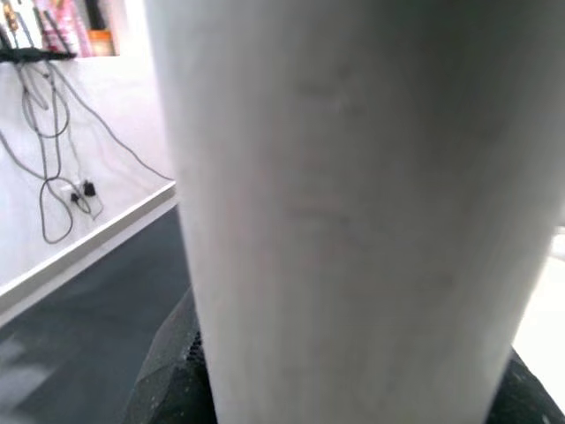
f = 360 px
The Euclidean distance from the leg at (354, 176) to the point at (45, 31) measures 1.24 m.
For the point at (45, 31) versus the leg at (354, 176), the deeper object is the point at (45, 31).
The camera is separated from the point at (420, 186) by 0.05 m.
The real-world distance between the point at (341, 118) and the point at (308, 409) is approximately 0.05 m.
Measured from the camera, the point at (396, 41) is 0.04 m away.
The point at (210, 199) sits 0.05 m from the camera.
